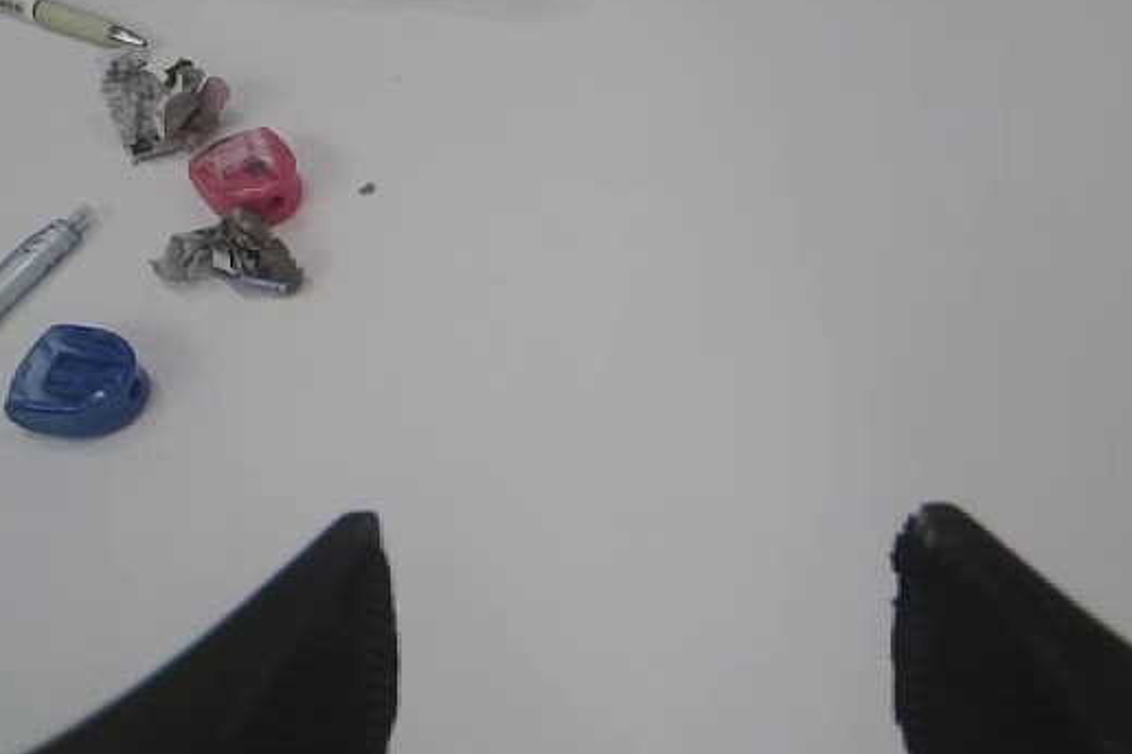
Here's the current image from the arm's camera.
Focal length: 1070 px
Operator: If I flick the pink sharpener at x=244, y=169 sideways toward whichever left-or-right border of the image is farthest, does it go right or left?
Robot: Right
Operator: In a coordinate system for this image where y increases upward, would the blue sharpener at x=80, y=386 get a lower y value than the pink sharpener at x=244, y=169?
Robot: Yes
